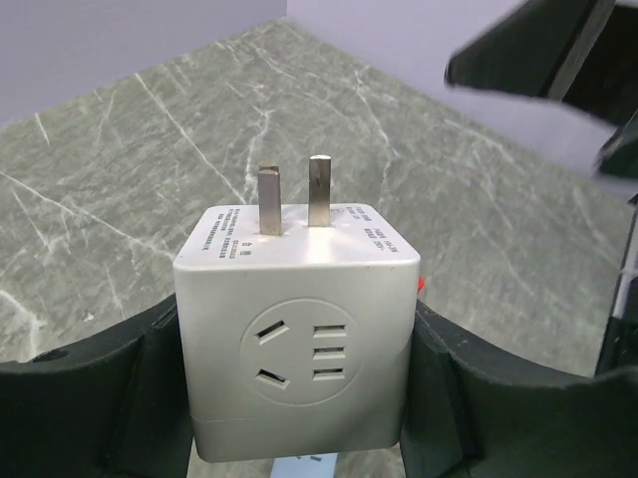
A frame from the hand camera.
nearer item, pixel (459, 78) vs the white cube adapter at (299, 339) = The white cube adapter at (299, 339).
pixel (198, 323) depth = 0.09 m.
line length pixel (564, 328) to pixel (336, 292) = 0.43 m.
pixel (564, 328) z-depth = 0.42 m.
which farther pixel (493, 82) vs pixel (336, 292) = Pixel (493, 82).
